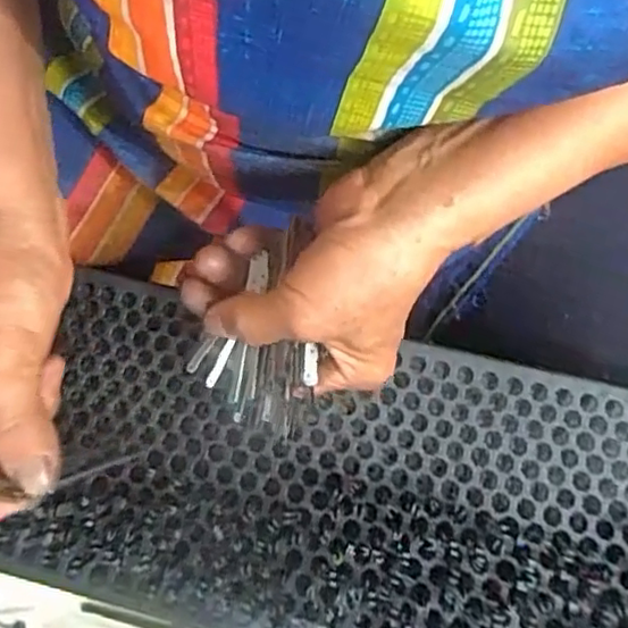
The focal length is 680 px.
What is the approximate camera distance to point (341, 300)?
28.0 cm

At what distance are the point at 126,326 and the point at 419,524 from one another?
0.566 ft

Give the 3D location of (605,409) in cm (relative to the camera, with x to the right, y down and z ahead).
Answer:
(14.0, 4.0, 35.2)

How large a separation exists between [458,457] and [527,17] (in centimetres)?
22.9

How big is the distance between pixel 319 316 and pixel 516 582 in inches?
6.21

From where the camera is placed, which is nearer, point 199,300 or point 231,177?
point 199,300

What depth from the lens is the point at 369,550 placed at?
0.35 m

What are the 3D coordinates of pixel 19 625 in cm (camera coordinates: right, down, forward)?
(-15.9, 15.7, 41.4)

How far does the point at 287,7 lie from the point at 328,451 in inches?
9.06

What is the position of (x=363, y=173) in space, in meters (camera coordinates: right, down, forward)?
(0.022, -0.063, 0.290)

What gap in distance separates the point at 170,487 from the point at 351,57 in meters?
0.23

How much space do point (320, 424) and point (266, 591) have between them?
0.07 meters

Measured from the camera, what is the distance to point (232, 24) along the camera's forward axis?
0.21 m

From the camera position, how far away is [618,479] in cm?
35.2

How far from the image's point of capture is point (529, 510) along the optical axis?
1.158 ft

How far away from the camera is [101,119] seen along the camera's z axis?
40.5cm

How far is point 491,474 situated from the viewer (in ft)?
1.17

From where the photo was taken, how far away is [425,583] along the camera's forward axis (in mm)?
350

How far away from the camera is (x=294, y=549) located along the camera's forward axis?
1.161 ft
